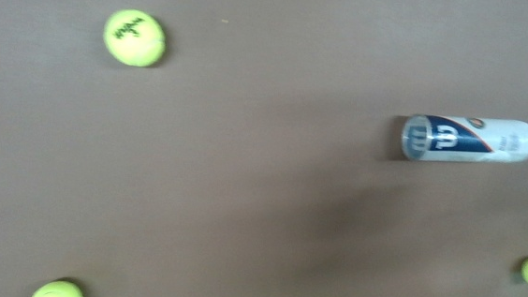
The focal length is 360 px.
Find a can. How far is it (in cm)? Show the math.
Location: (469, 139)
Endpoints: (468, 161), (470, 118)
Apparent size = sqrt((470 - 468)^2 + (161 - 118)^2) = 43 px
True size: about 6.9 cm
Depth = focal length * true size / apparent size = 360 * 6.9 / 43 = 57.8 cm
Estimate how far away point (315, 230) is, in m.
0.65
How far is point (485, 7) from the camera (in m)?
0.58
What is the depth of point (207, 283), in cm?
64.3
